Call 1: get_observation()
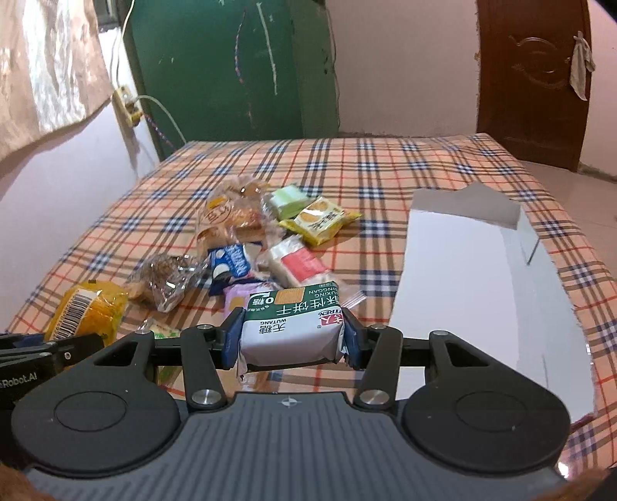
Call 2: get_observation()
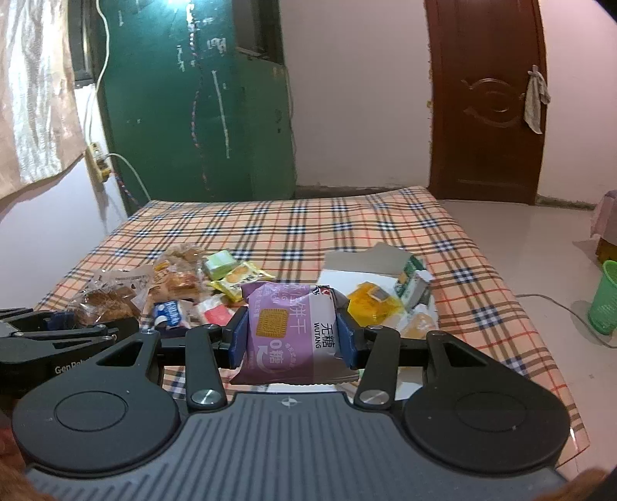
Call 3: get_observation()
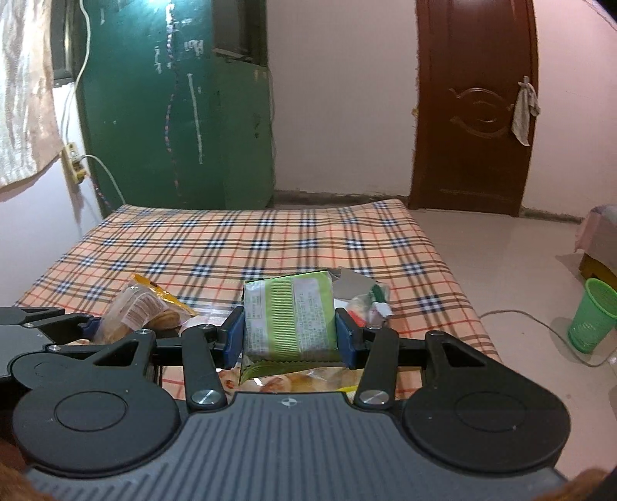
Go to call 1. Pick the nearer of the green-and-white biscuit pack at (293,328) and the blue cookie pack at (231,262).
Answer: That would be the green-and-white biscuit pack.
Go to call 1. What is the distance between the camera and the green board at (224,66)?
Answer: It's 29.0 inches away.
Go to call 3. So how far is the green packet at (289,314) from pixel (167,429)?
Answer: Around 3.5 inches.
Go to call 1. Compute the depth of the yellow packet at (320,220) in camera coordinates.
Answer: Close to 13.9 inches.
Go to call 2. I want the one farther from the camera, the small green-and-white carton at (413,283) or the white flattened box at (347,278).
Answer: It's the white flattened box.
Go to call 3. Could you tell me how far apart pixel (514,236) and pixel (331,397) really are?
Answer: Looks like 77.6 inches.
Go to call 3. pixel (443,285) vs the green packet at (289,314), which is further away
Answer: The more distant is pixel (443,285).
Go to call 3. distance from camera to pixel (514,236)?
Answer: Roughly 56.0 inches.
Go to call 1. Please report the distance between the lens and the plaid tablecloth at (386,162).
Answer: It's roughly 20.0 inches from the lens.
